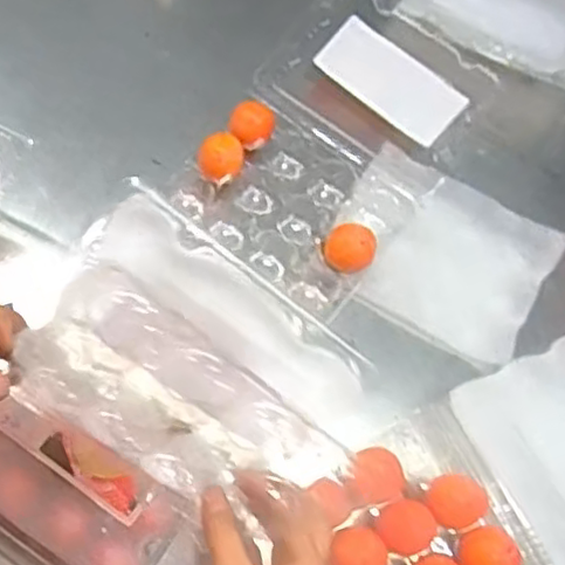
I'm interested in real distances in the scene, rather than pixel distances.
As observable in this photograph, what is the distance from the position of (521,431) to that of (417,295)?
0.481ft

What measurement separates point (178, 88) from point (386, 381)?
0.35 m

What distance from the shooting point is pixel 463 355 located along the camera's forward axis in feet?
2.24

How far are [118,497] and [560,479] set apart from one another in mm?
367

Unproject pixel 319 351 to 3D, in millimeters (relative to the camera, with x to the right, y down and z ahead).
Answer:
(20, 46, 461)

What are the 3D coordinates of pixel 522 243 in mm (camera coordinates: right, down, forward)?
(209, -27, 731)

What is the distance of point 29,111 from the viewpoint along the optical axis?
2.283 ft

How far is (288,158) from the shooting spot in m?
0.71

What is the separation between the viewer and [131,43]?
0.75 meters

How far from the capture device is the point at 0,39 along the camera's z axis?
0.72 m

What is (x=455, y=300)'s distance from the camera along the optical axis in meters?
0.70

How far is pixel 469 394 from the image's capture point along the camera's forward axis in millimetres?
623

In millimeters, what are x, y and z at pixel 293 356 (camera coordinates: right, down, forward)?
(4, 50, 474)

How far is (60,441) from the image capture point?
507 mm

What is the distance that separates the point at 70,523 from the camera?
0.49 m

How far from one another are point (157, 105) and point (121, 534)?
41.9 centimetres
